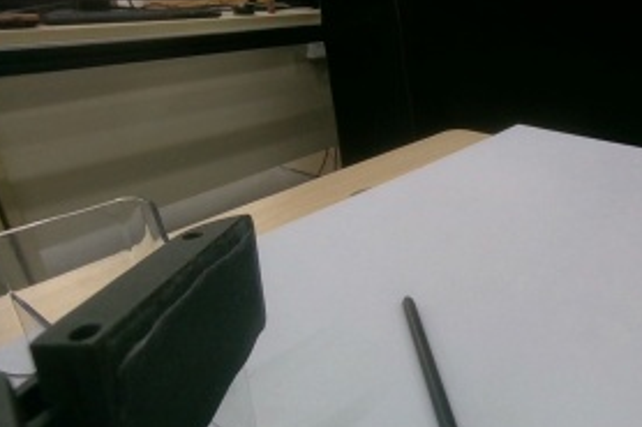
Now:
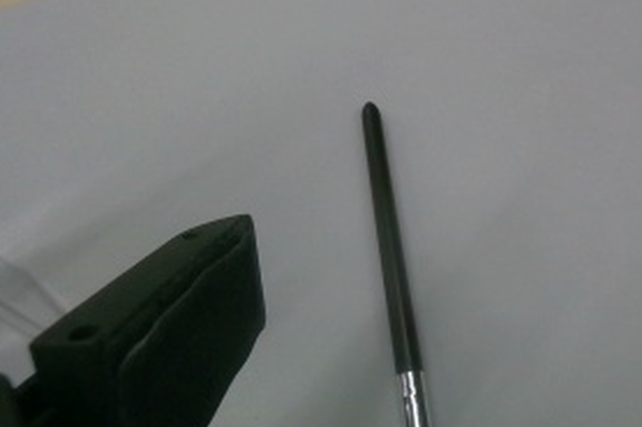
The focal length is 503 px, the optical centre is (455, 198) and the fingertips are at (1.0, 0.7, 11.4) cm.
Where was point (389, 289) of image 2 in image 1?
[430, 392]
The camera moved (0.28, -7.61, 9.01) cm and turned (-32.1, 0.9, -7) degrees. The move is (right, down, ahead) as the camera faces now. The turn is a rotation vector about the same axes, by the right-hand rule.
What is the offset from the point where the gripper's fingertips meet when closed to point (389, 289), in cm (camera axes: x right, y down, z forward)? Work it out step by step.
Same point in image 1: (430, 392)
Lens distortion: small
Corrected for the turn = (430, 392) rotated by (32.1, -0.9, 7) degrees = (418, 96)
Disparity in y = 96 - 289 = -193 px
Pixels from centre = 96 - 198 = -102 px
Depth = (focal length × move down - pixels from centre × move ahead) / disparity = (503 × (-7.61) - (-102) × 9.01) / (-193) = (-3827.83 - (-919.02)) / (-193) = -2908.81 / (-193) = 15.1 cm
Right of the camera = (x - centre x) × depth / focal length = (389 - 455) × 15.1 / 503 = -2.0 cm
Down from the camera = (y - centre y) × depth / focal length = (289 - 198) × 15.1 / 503 = 2.7 cm
Offset = (right, down, depth) - fingertips = (-2.0, 2.7, 15.1) - (1.0, 0.7, 11.4) = (-3.0, 2.0, 3.7) cm
Would the fingertips close on that exact spot? no
